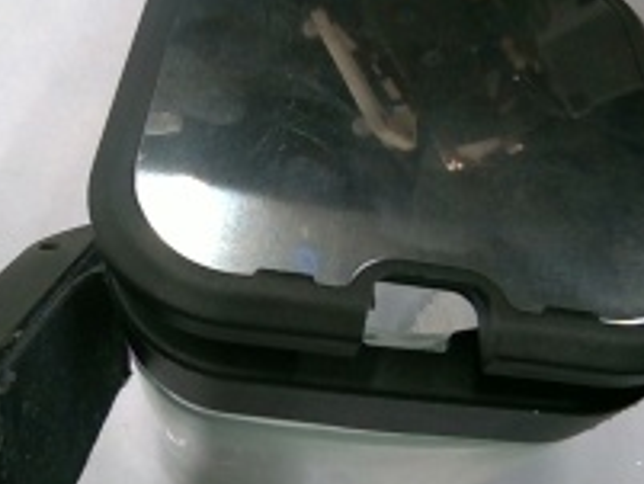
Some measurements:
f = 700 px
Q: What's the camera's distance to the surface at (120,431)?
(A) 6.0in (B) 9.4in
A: (A) 6.0in
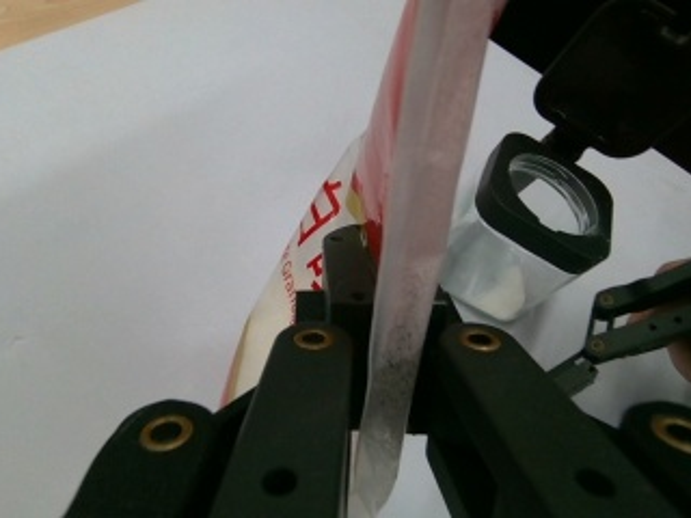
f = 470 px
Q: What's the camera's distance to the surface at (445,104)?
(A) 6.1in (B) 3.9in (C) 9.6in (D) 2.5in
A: (D) 2.5in
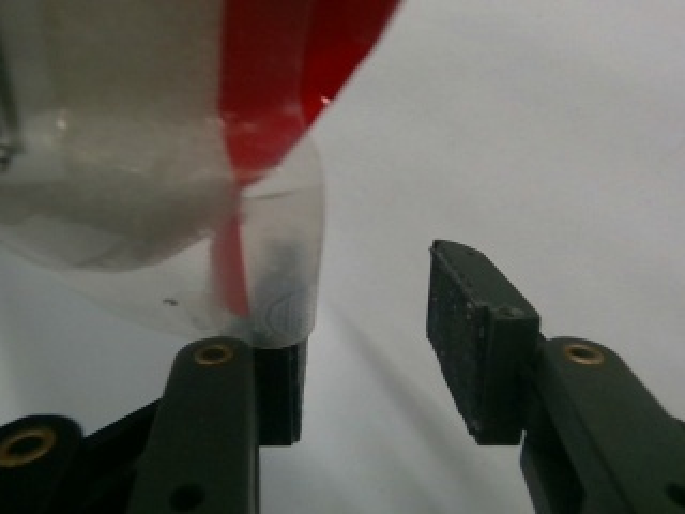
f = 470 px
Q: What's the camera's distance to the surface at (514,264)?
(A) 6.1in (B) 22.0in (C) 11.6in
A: (A) 6.1in
